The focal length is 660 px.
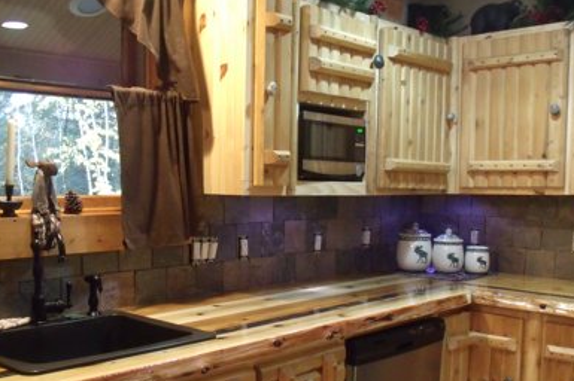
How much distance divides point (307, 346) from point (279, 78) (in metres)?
1.05

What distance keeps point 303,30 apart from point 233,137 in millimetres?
539

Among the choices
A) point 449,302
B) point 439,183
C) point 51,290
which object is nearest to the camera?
point 51,290

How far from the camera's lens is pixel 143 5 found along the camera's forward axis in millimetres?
2464

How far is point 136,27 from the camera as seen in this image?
2.44m

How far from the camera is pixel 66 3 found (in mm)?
2414

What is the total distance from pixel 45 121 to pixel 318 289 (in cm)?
142

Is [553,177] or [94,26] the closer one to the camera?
[94,26]

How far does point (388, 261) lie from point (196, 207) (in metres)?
1.59

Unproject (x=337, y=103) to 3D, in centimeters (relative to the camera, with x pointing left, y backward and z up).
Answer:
(-22, -290, 38)

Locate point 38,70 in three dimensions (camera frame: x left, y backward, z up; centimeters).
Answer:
(89, -232, 43)

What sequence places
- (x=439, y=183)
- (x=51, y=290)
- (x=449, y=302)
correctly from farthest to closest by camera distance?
(x=439, y=183) → (x=449, y=302) → (x=51, y=290)

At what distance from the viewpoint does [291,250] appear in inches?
129

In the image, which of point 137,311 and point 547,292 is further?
point 547,292

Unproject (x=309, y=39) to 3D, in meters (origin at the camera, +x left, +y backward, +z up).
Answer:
(-0.09, -2.72, 0.61)

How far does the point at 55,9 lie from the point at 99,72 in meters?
0.27

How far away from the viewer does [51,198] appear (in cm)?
217

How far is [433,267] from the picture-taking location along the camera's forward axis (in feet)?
12.2

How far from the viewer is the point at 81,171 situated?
2.46 m

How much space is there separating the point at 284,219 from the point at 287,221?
25 mm

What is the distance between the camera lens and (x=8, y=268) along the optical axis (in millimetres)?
2173

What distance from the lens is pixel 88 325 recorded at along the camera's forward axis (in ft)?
7.43
